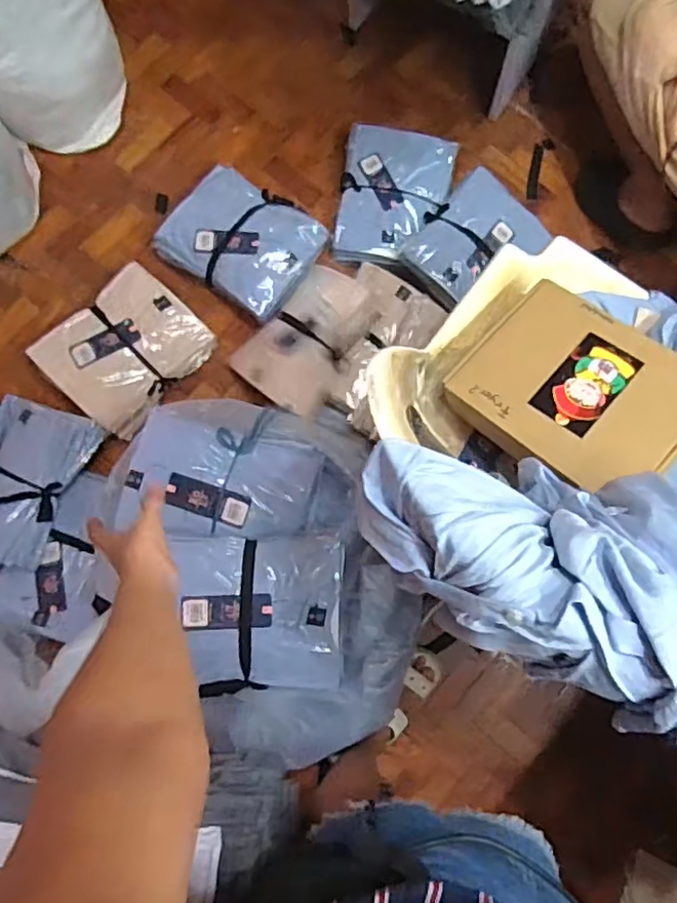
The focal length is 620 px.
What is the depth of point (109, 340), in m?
1.110
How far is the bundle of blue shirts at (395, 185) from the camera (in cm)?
121.9
